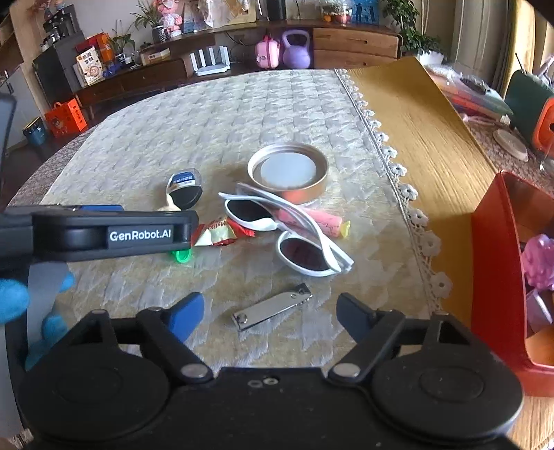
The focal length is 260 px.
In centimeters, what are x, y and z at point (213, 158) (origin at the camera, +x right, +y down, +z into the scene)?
(-7.1, -9.5, 30.0)

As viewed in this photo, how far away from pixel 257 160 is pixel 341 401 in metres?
0.238

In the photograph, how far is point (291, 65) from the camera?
4.418 ft

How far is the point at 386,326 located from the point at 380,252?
5.37 inches

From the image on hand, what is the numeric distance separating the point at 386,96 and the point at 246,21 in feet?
5.113

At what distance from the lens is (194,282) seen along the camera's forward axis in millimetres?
200

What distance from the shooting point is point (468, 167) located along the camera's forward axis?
264mm

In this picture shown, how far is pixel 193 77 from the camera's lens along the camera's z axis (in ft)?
4.882

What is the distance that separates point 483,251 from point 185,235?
0.237 metres

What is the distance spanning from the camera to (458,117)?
316 mm

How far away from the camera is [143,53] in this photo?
1.339 metres

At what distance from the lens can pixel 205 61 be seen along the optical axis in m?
1.508

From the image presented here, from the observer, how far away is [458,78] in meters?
0.345

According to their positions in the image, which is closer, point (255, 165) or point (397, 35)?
point (255, 165)

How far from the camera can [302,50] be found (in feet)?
4.120

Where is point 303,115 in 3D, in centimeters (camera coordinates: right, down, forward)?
(4.5, -17.8, 34.9)

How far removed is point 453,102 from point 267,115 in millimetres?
371

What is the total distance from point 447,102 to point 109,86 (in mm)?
2234

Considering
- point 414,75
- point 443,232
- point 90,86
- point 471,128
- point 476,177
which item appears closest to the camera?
point 443,232

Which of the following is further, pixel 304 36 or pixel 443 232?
pixel 304 36

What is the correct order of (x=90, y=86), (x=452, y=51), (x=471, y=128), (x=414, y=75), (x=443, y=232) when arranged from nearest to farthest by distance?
1. (x=443, y=232)
2. (x=471, y=128)
3. (x=414, y=75)
4. (x=452, y=51)
5. (x=90, y=86)

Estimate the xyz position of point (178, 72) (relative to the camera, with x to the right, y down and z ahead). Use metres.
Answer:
(-0.648, -1.134, 1.440)

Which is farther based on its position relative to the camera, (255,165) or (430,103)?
(430,103)
